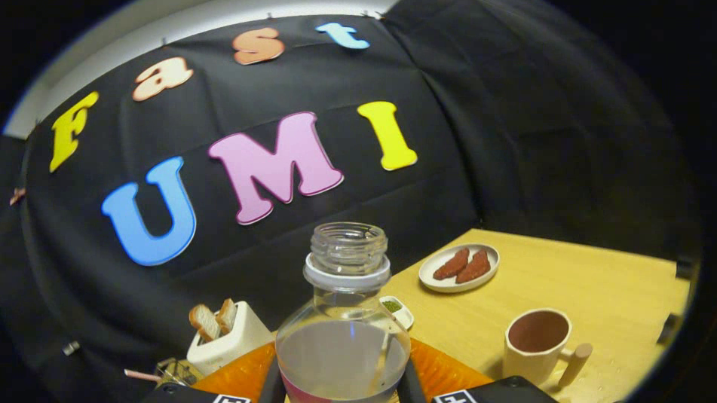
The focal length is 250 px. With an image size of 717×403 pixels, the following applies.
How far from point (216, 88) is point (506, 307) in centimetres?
108.5

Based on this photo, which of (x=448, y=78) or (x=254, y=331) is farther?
(x=448, y=78)

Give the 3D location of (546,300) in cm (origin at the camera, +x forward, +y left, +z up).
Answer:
(31.6, -35.0, -18.4)

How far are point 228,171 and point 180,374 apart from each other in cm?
62.9

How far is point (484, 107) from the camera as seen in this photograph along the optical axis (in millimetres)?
916

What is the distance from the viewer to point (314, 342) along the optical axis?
0.265ft

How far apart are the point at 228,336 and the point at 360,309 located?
1.039 ft

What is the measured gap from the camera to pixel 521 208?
0.917m

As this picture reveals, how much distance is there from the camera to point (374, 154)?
842 millimetres

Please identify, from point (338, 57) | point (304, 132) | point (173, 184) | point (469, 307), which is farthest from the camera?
point (338, 57)

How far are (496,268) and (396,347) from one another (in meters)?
0.494

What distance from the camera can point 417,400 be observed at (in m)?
0.060

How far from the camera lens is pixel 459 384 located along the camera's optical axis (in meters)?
0.066

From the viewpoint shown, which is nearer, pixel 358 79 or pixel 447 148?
pixel 358 79

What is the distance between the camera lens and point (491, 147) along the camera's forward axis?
95.7 centimetres

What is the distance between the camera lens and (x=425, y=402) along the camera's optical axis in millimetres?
57

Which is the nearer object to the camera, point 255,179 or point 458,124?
point 255,179

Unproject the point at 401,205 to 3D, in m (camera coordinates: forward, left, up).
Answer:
(0.848, -0.149, -0.012)

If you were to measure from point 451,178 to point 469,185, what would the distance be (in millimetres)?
122

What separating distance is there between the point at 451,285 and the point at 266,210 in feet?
1.750

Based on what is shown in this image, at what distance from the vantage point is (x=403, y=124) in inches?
36.78

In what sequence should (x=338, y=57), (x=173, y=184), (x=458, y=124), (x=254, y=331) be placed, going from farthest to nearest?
(x=458, y=124)
(x=338, y=57)
(x=173, y=184)
(x=254, y=331)

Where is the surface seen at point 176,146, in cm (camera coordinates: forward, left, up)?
(60.5, 55.9, 22.7)
